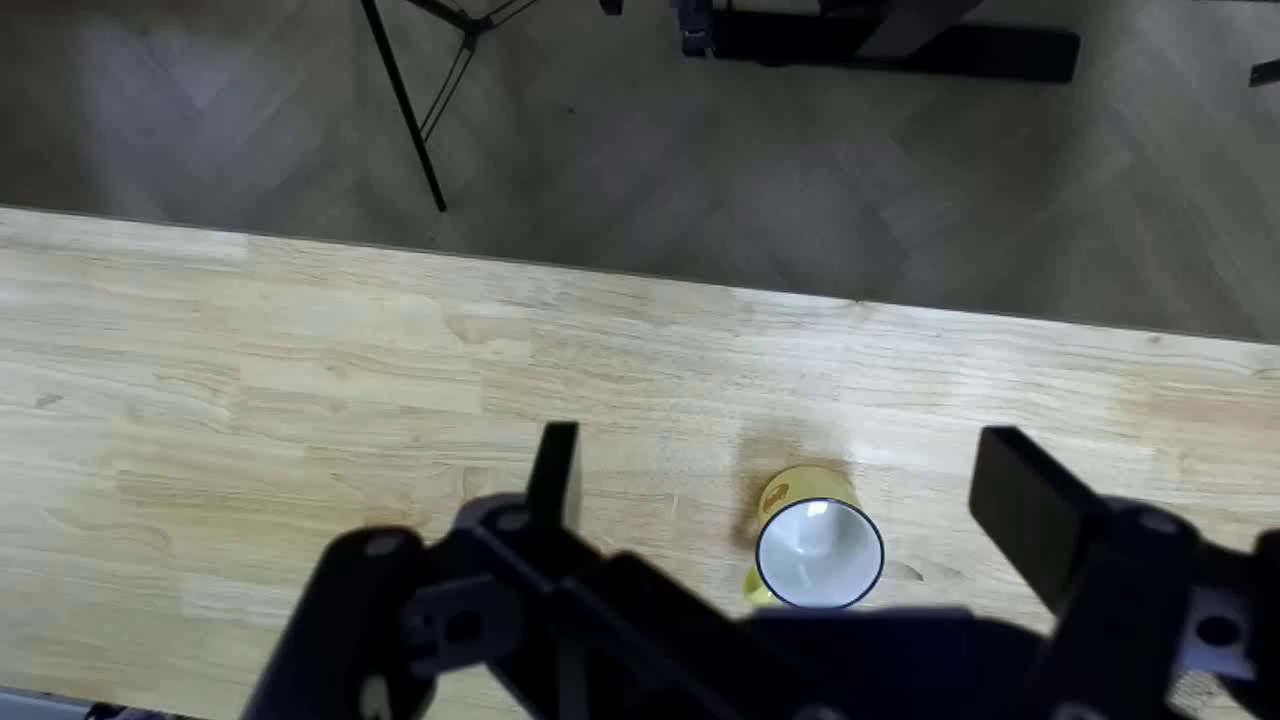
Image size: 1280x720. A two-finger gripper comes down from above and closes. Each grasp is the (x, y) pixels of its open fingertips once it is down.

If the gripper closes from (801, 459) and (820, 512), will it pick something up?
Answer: Yes

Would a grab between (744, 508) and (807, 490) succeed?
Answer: No

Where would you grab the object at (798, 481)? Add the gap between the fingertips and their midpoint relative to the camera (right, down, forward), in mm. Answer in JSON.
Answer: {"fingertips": [[793, 461], [815, 510]], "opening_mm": 45, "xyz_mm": [127, 97, 580]}

